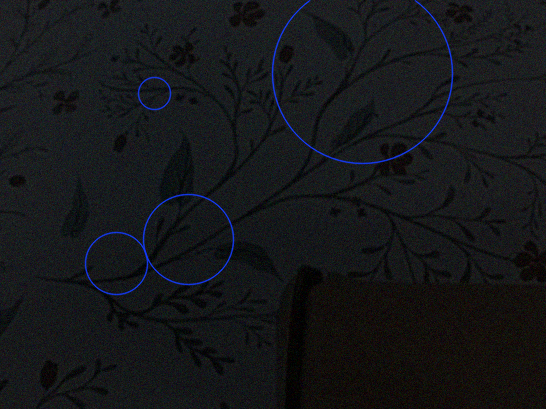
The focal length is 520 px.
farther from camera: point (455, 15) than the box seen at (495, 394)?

Yes

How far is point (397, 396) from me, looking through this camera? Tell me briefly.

About 3.1 inches.

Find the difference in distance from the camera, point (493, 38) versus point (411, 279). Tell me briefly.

About 1.3 inches further away.

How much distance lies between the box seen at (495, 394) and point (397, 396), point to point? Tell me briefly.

Looks like 0.7 inches.

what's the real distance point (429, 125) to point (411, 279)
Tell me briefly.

approx 2.6 inches

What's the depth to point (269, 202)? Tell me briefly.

Looks like 8.1 inches.

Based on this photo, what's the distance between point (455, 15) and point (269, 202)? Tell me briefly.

Close to 5.1 inches.

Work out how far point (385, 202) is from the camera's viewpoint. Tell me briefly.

8.0 inches or so.

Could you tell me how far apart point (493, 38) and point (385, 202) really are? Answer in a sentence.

They're about 4.1 inches apart.

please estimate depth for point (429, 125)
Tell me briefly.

8.4 inches, roughly.

